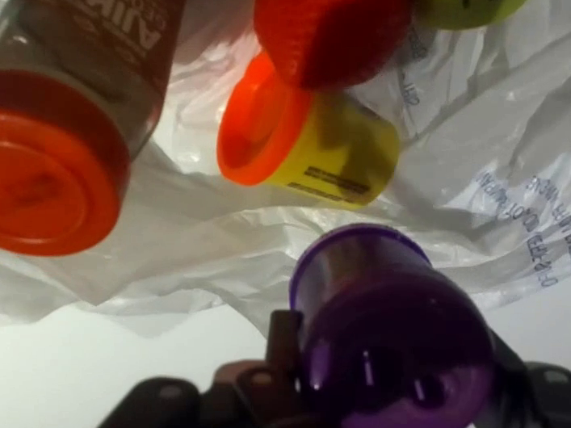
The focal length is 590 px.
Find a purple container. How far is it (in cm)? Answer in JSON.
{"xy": [396, 336], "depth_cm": 13.4}
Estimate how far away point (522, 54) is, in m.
0.206
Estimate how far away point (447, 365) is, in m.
0.136
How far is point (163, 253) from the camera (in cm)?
23.0
